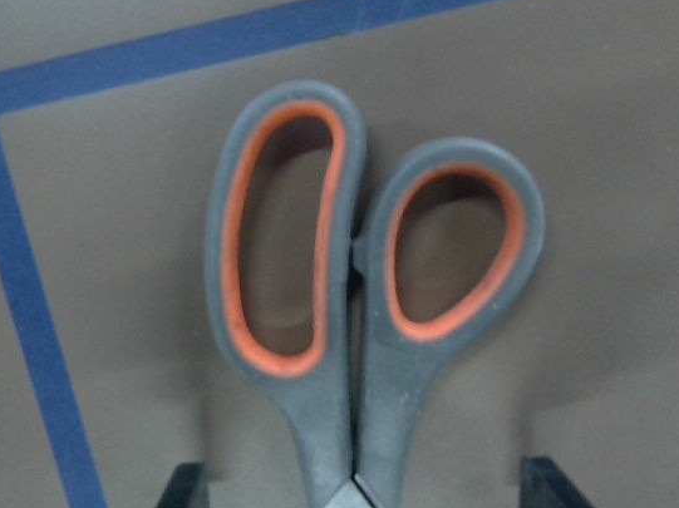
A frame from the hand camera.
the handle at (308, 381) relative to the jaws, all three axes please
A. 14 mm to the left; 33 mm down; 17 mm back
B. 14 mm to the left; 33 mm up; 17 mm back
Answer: B.
